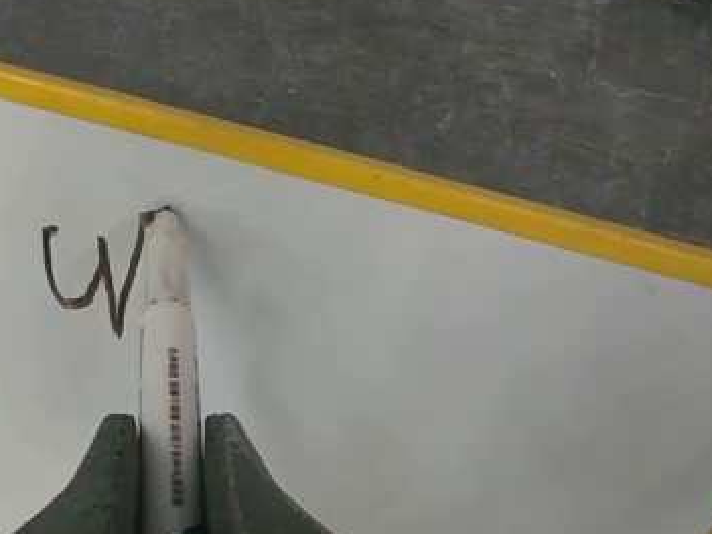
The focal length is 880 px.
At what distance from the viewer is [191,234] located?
0.184 metres

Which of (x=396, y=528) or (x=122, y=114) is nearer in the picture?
(x=122, y=114)

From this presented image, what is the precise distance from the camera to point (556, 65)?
44.6cm

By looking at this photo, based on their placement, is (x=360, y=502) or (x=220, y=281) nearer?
(x=220, y=281)

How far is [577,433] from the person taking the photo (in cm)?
20.4

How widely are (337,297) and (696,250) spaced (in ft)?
0.226

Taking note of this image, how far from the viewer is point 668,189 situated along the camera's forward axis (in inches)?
17.28

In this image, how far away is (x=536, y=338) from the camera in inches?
7.56

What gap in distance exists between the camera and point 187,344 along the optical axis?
0.140 m

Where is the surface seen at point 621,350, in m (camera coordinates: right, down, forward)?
(0.053, 0.018, 0.192)

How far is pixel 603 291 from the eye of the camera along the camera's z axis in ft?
0.609

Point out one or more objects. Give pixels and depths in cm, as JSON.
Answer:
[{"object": "white marker", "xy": [167, 392], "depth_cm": 12.9}]

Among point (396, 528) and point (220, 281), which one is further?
point (396, 528)

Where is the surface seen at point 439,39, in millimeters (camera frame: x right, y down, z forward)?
(36, -107, 438)

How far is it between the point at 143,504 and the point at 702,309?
12.8 centimetres

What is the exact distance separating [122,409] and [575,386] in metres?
0.104

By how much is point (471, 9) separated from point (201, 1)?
0.129 metres

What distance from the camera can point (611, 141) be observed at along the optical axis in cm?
44.0
